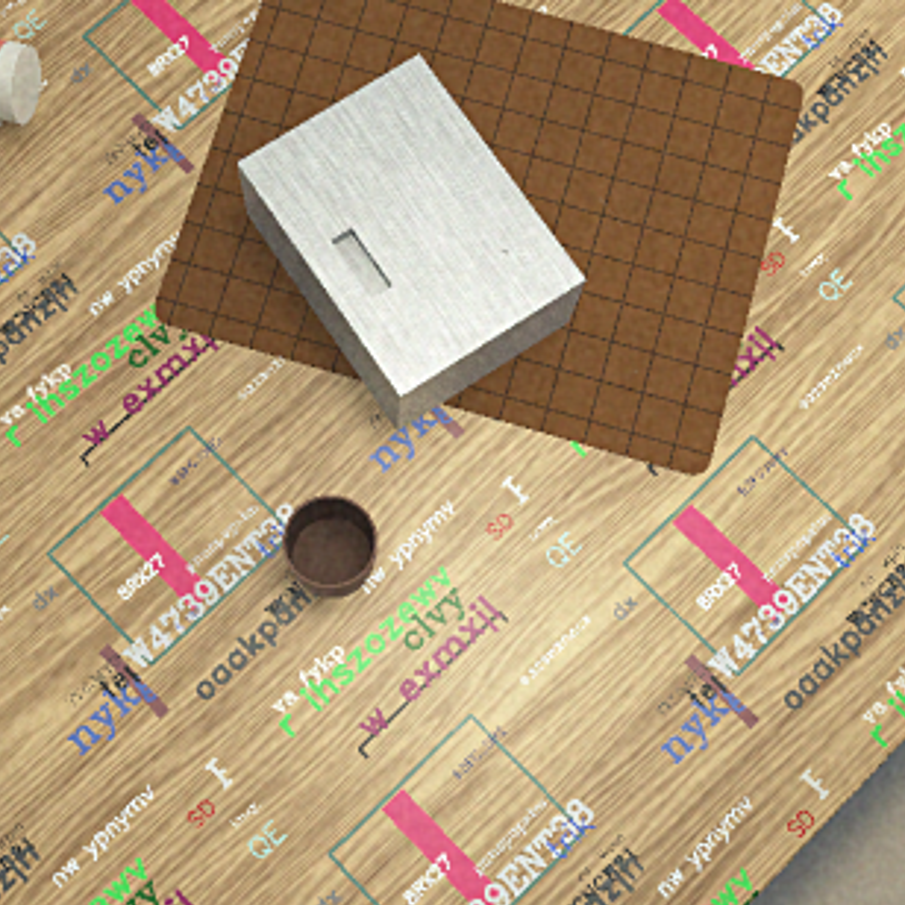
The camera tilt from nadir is 17 degrees.
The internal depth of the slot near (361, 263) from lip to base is 1.1 cm.
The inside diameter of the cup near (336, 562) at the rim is 6.0 cm.
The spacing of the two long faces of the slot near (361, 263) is 1.7 cm.
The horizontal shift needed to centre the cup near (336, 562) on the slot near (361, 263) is 19.1 cm.
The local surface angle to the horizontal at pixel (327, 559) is 0 degrees.
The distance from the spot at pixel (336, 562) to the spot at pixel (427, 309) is 18.7 cm.
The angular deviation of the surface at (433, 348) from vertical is 90 degrees.
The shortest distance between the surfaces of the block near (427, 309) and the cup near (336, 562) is 7.3 cm.
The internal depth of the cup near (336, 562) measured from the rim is 5.2 cm.
